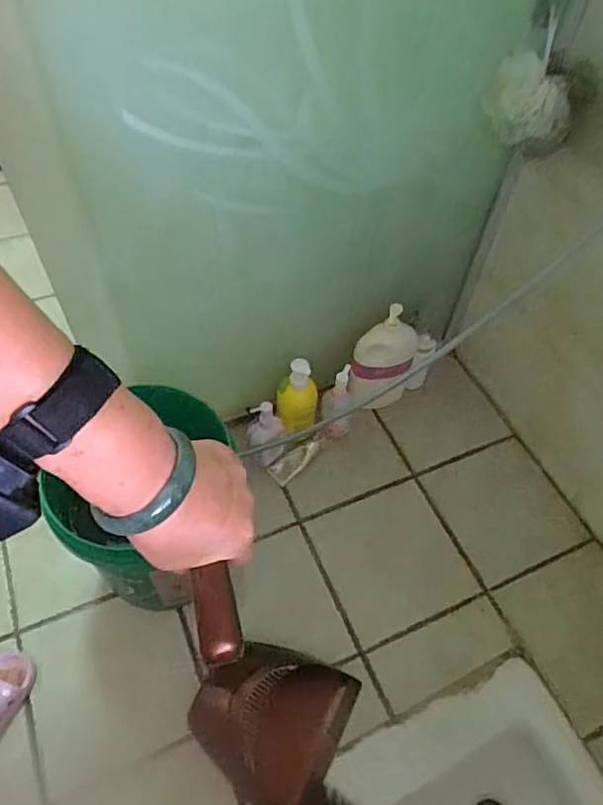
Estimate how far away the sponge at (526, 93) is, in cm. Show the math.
Edge pixels: (524, 51), (523, 143)
Actual span ~ 15.5 cm
Span in pixels = sqrt((524 - 523)**2 + (143 - 51)**2) = 92 px
Focal length ~ 560 px
Depth = focal length * actual span / span in pixels = 560 * 15.5 / 92 = 94.3 cm
